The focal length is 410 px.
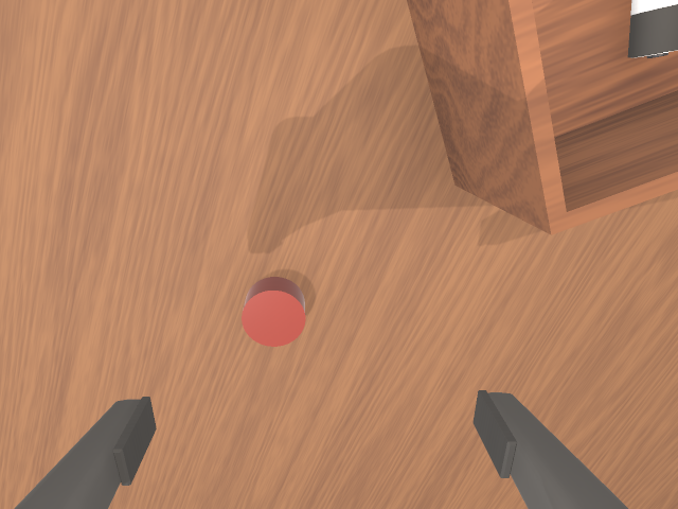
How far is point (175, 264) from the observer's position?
186mm

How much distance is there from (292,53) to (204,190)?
0.067 metres

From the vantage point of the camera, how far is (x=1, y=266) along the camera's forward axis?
177mm

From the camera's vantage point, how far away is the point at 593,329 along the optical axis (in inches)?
8.73

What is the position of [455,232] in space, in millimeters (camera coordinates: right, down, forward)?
(54, -10, 195)

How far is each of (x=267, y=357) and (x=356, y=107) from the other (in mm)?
129

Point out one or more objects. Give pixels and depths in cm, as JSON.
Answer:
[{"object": "cap", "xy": [273, 312], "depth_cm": 18.2}]

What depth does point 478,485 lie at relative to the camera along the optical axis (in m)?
0.255

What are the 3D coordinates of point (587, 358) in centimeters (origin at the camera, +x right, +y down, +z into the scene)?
(13.3, 5.6, 22.8)

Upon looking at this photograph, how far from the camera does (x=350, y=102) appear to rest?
169mm

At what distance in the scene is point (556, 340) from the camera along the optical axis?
22.2 centimetres

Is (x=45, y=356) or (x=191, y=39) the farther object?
(x=45, y=356)

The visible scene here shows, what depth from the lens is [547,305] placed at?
0.214 metres

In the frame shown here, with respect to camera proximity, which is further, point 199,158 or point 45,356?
point 45,356

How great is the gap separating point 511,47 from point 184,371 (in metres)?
0.195

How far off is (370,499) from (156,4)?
0.915 ft

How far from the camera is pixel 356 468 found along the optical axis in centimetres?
24.1
